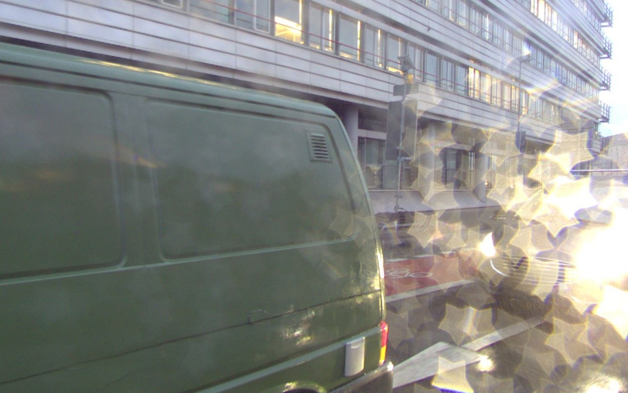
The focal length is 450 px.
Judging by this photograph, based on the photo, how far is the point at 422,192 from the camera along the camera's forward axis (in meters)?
22.0

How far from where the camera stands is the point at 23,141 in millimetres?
1086

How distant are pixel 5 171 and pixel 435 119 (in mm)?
21809

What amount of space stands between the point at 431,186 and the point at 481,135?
6505 millimetres

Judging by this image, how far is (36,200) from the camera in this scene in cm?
120

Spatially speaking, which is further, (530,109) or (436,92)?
(530,109)

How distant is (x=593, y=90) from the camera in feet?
138

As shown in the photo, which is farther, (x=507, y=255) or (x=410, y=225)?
(x=410, y=225)

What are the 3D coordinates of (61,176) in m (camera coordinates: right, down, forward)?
(-0.66, -0.05, 1.15)

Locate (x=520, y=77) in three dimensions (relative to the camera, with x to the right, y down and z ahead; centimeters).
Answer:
(1295, -722, 2882)

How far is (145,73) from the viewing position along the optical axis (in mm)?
1468

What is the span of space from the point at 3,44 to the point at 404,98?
15.1 m

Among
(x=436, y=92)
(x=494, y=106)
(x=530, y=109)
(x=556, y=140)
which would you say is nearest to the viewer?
(x=436, y=92)

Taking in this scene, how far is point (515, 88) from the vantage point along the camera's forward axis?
28085mm

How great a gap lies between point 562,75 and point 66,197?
40124 mm

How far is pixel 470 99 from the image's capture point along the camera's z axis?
23.2 m

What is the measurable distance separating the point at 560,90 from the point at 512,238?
33601mm

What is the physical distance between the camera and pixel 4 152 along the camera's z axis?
41.6 inches

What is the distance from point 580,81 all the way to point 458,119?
21.6 meters

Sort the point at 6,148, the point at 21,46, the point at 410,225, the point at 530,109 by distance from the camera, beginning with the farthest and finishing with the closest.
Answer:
the point at 530,109, the point at 410,225, the point at 21,46, the point at 6,148

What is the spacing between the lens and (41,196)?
3.58ft

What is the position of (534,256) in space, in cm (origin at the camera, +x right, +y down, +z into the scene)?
(252, 65, 532)

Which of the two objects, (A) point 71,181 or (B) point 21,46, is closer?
(A) point 71,181
